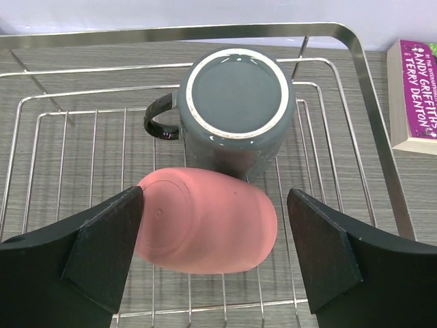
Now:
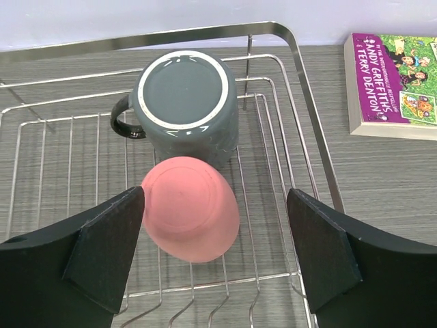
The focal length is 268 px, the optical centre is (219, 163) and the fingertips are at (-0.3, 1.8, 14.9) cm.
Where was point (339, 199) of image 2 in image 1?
[407, 221]
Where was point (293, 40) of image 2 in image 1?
[358, 45]
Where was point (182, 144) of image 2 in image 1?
[225, 152]
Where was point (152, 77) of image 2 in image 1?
[203, 74]
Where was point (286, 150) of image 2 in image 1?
[332, 161]
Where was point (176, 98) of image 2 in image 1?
[228, 101]
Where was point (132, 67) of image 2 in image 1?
[159, 59]
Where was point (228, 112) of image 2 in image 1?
[284, 125]
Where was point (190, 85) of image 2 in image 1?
[245, 89]
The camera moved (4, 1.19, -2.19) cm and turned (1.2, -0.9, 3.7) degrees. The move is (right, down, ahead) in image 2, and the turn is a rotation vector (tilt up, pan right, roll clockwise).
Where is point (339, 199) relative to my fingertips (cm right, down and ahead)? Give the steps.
Same point in image 1: (407, 221)
Lens distortion: small
Corrected for the turn = (407, 221) rotated by (-1.2, 0.9, -3.7) degrees = (418, 215)
Disparity in x = 418 − 339 = 79 px
Pixels from centre = 418 − 219 = 199 px
Depth = (focal length × move right − pixels from centre × move ahead) ÷ disparity = (268 × 4 − 199 × (-2.19)) ÷ 79 = (1072 − (-435.81)) ÷ 79 = 1507.81 ÷ 79 = 19.1 cm
Right of the camera = (x − centre x) × depth ÷ focal length = (339 − 219) × 19.1 ÷ 268 = 8.6 cm
Down from the camera = (y − centre y) × depth ÷ focal length = (199 − 163) × 19.1 ÷ 268 = 2.6 cm
Offset = (right, down, depth) − fingertips = (8.6, 2.6, 19.1) − (-0.3, 1.8, 14.9) = (8.9, 0.8, 4.2) cm
Between the fingers? no
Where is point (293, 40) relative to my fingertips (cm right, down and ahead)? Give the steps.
Same point in image 1: (358, 45)
Lens distortion: small
Corrected for the turn = (358, 45) rotated by (-1.2, 0.9, -3.7) degrees = (354, 42)
Disparity in x = 354 − 293 = 61 px
Pixels from centre = 354 − 219 = 135 px
Depth = (focal length × move right − pixels from centre × move ahead) ÷ disparity = (268 × 4 − 135 × (-2.19)) ÷ 61 = (1072 − (-295.65)) ÷ 61 = 1367.65 ÷ 61 = 22.4 cm
Right of the camera = (x − centre x) × depth ÷ focal length = (293 − 219) × 22.4 ÷ 268 = 6.2 cm
Down from the camera = (y − centre y) × depth ÷ focal length = (40 − 163) × 22.4 ÷ 268 = -10.3 cm
Offset = (right, down, depth) − fingertips = (6.2, -10.3, 22.4) − (-0.3, 1.8, 14.9) = (6.5, -12.1, 7.5) cm
Between the fingers? no
